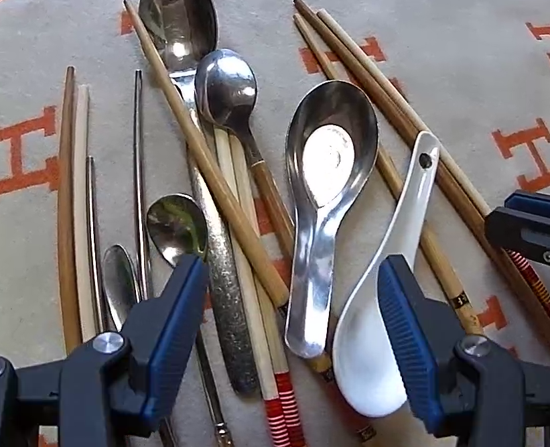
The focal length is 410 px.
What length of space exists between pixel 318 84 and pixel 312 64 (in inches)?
0.50

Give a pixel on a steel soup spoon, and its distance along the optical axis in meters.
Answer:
(329, 149), 0.179 meters

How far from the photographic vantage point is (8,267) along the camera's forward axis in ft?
0.518

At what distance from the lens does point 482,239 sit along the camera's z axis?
17.9 cm

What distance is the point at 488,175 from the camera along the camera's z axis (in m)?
0.191

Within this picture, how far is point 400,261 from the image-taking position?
0.382 ft

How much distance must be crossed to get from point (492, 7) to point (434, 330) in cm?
24.8

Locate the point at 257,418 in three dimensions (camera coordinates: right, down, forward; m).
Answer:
(-0.007, 0.080, 0.154)

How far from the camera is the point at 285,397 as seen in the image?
0.504 ft

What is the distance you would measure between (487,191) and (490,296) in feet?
0.175

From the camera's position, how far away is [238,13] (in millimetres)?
201

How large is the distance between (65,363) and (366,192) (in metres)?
0.144

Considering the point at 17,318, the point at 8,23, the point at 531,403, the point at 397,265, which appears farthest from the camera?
the point at 8,23

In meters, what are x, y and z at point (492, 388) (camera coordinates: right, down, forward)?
(0.041, 0.033, 0.067)

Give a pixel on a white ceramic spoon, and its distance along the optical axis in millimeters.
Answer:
(365, 352), 151 millimeters

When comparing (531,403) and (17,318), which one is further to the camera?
(17,318)

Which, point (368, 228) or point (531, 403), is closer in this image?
point (531, 403)

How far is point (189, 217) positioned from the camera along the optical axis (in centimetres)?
16.2

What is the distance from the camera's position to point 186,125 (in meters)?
0.167
